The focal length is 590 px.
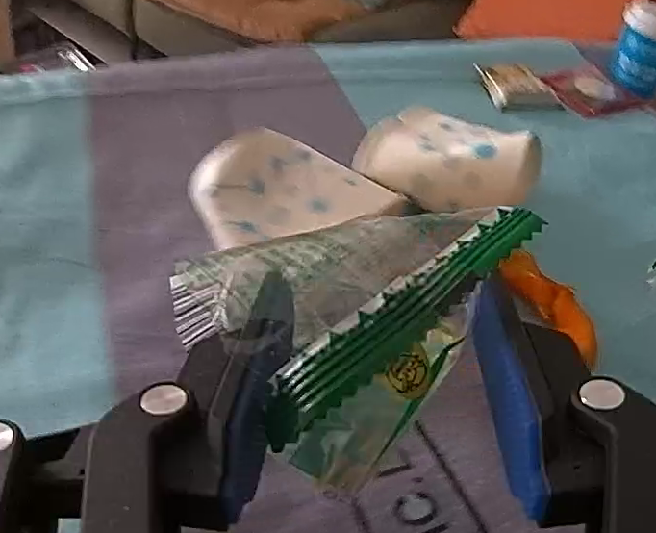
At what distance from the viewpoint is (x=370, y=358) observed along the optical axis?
0.320 feet

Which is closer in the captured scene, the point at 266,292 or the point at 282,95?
the point at 266,292

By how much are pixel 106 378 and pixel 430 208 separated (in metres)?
0.16

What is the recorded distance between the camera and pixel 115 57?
5.816 ft

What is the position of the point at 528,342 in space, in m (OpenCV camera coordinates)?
(0.033, 0.014, 0.096)

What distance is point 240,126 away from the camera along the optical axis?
335 mm

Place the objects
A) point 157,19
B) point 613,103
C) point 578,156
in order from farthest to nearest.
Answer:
point 157,19, point 613,103, point 578,156

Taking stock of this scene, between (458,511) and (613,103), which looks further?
(613,103)

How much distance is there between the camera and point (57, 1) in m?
1.90

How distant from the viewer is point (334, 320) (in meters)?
0.10

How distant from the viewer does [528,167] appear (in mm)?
263

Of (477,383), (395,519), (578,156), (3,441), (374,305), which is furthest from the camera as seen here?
(578,156)

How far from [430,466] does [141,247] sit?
6.01 inches

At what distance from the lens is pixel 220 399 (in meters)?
0.09

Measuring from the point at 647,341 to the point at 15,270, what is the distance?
28.7 centimetres

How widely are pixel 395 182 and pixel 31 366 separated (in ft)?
0.58

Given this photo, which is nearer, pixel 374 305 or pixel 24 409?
pixel 374 305

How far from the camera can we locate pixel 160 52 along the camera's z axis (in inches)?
63.45

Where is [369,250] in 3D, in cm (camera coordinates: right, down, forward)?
(0.8, -0.3, 11.7)

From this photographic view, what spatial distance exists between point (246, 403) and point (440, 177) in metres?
0.20

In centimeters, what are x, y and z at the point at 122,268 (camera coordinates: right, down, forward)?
(-8.9, 0.4, 24.7)

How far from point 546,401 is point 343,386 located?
0.105ft

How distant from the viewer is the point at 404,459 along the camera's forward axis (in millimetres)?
202
